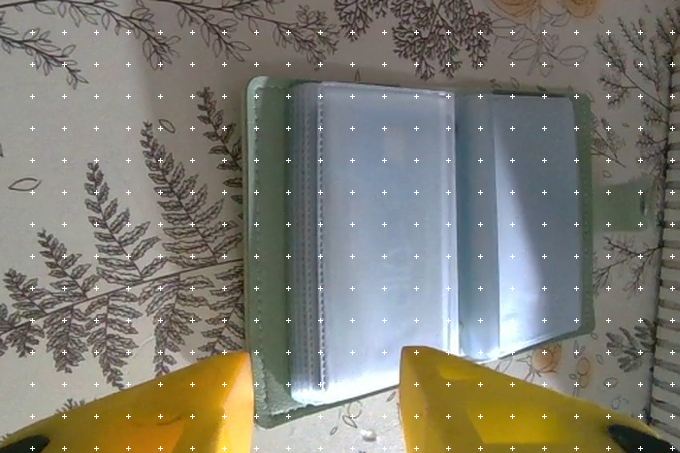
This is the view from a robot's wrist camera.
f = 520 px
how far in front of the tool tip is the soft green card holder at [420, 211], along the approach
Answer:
8.2 centimetres
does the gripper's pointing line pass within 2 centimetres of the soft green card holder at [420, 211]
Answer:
No
